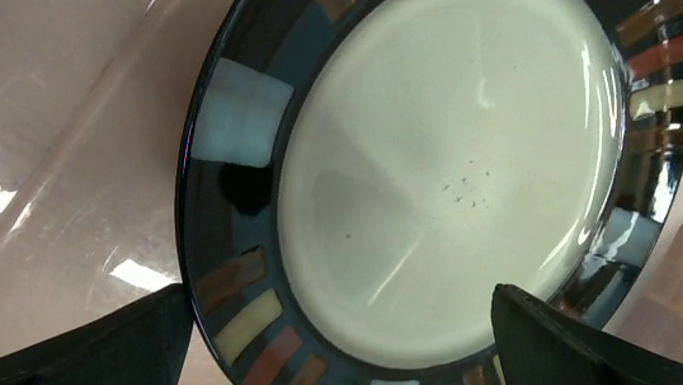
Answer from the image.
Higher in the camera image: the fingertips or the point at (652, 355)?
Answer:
The fingertips
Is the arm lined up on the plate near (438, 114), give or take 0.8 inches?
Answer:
No
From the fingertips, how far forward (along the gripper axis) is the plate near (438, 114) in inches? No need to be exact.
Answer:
3
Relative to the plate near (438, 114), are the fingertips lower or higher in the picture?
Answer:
Lower
